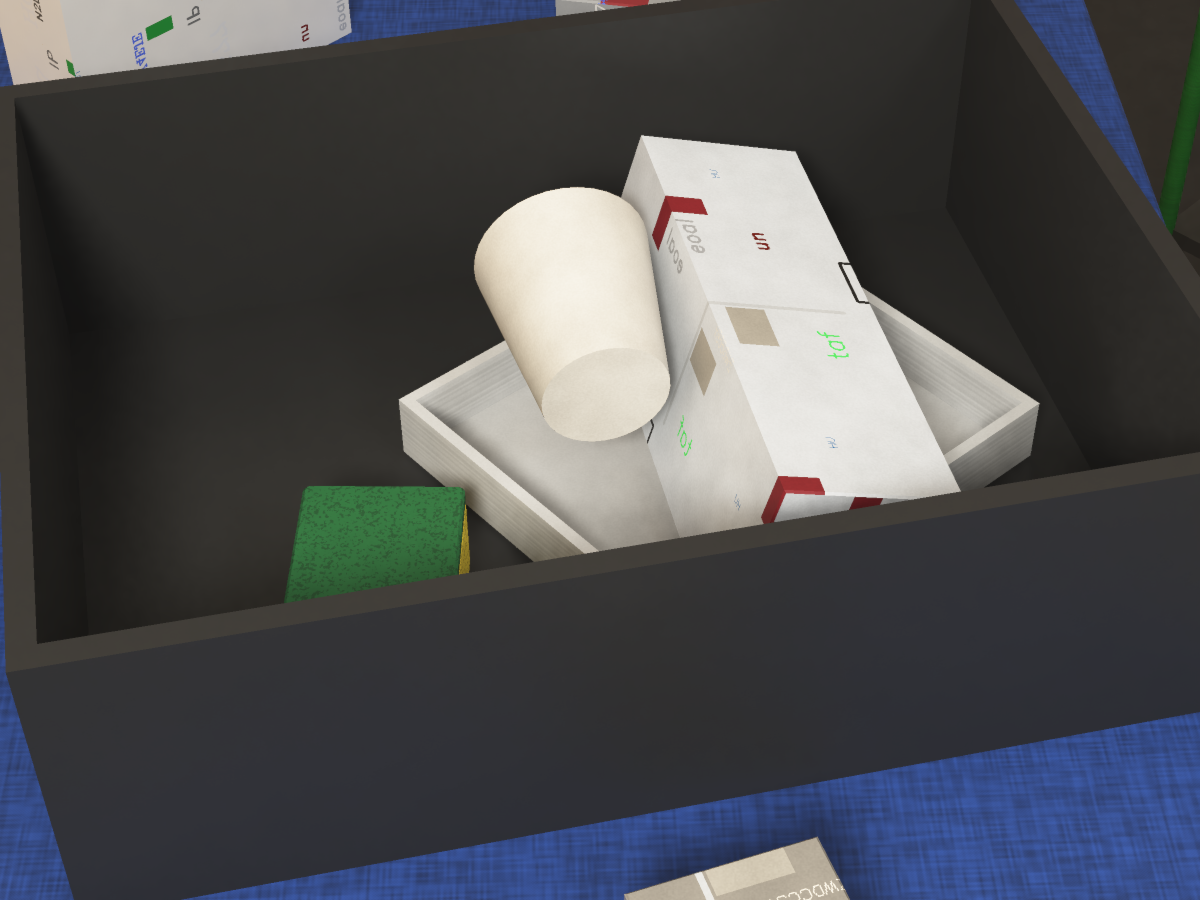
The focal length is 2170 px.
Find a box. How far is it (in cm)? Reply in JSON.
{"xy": [768, 349], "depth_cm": 76.1}
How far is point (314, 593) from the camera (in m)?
0.74
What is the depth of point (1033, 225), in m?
0.86
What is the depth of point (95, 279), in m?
0.89
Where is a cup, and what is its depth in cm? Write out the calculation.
Pixel: (578, 309)
Endpoints: (532, 196), (645, 423)
Apparent span = √((645 − 532)² + (423 − 196)²) = 254 px
Physical span ≈ 9.4 cm
Distance = focal length × physical span / apparent span = 2170 × 9.4 / 254 = 80.3 cm
